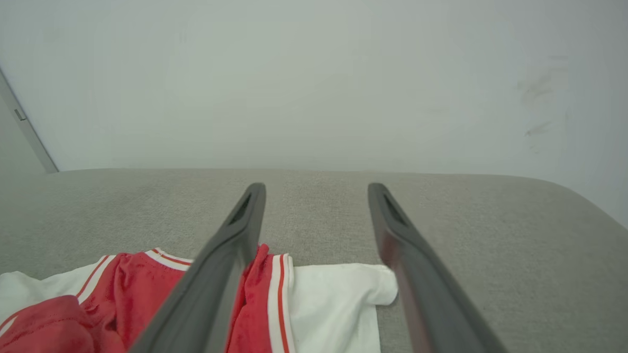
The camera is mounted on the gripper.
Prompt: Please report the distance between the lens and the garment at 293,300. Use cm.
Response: Roughly 23.0 cm

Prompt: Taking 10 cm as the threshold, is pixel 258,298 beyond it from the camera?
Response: Yep

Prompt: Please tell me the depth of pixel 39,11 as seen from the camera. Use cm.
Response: Roughly 58.7 cm

